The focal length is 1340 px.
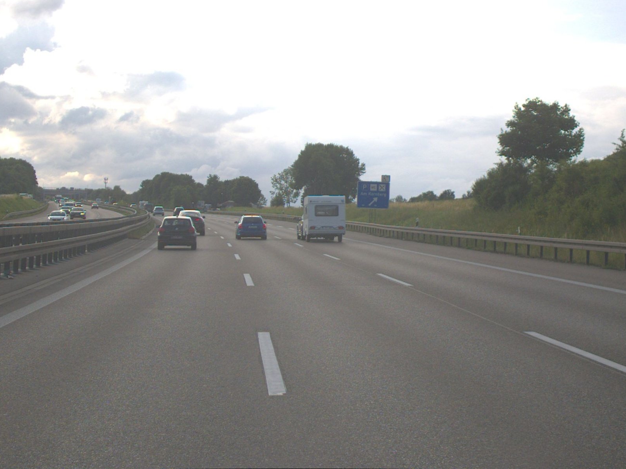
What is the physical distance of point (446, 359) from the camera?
14025mm

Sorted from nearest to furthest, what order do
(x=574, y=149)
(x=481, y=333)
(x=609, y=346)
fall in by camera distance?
(x=609, y=346)
(x=481, y=333)
(x=574, y=149)

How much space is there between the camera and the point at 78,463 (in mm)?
8047

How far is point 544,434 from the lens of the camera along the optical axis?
9332 mm

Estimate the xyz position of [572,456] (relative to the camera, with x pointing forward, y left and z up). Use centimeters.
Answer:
(837, -161, -137)

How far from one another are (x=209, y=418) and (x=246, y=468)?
201 cm

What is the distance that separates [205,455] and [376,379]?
4.14 metres

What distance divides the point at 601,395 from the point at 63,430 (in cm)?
460

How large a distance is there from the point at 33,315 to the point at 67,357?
17.6 feet

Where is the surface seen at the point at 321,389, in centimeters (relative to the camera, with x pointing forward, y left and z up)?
(1159, -8, -133)

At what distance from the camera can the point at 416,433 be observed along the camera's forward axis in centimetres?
929

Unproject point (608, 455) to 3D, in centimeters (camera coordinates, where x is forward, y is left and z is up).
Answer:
(851, -186, -139)

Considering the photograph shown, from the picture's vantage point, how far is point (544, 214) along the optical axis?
69655mm

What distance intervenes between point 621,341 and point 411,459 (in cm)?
853

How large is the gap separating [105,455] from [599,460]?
307 centimetres

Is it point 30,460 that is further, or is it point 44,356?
point 44,356

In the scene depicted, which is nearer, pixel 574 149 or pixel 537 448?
pixel 537 448

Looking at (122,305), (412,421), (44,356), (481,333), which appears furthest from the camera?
(122,305)

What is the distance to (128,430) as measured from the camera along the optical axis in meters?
9.39

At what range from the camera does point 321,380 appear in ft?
39.9

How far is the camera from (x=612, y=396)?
11.3 metres

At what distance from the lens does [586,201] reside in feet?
211

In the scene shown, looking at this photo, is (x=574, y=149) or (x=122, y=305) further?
(x=574, y=149)
